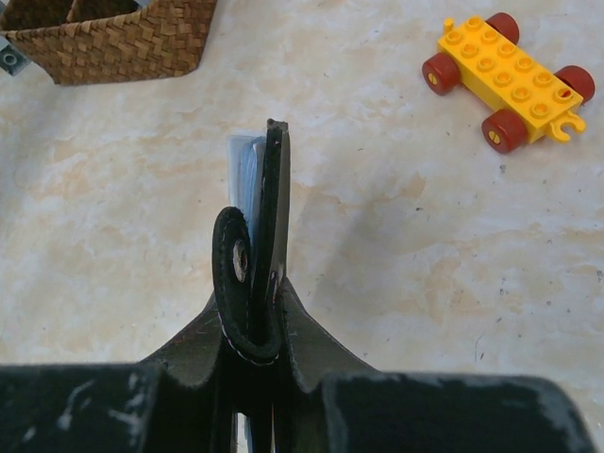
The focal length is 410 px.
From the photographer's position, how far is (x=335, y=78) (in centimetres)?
34.4

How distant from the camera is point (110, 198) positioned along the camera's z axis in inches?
14.49

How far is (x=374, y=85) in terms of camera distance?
332mm

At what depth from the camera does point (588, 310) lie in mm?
243

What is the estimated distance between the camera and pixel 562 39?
0.304m

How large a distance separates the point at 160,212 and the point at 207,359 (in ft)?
0.962

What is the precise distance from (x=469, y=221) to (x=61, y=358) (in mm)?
336

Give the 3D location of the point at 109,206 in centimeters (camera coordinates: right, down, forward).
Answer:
(-17.8, -1.9, 36.5)

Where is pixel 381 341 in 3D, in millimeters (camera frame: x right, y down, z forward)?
(51, 74, 266)

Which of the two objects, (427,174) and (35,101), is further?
(35,101)

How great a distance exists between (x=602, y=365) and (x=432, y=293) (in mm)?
93

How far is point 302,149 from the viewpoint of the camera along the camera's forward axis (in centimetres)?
32.9

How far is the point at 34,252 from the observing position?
1.222ft

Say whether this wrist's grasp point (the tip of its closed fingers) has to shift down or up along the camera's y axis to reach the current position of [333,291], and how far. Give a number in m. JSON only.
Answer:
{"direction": "down", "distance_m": 0.023}

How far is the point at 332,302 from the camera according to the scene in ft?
0.926

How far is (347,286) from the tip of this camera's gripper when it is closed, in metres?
0.144

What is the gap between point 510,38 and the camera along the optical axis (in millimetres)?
292

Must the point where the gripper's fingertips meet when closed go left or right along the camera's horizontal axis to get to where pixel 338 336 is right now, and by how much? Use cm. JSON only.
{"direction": "right", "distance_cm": 3.9}

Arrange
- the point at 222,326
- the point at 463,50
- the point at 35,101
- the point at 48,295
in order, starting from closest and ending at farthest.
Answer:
the point at 222,326
the point at 463,50
the point at 48,295
the point at 35,101

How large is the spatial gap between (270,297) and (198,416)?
2.75 inches

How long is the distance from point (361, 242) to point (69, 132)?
0.333 metres

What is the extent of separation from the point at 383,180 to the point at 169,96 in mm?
228

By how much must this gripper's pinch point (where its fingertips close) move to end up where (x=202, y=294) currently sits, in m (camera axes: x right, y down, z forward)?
(-0.061, 0.031, 0.162)

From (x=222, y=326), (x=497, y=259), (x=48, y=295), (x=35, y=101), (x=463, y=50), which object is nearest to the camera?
(x=222, y=326)

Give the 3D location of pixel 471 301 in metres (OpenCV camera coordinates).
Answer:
(0.104, 0.047, 0.260)

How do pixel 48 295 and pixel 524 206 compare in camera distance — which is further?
pixel 48 295
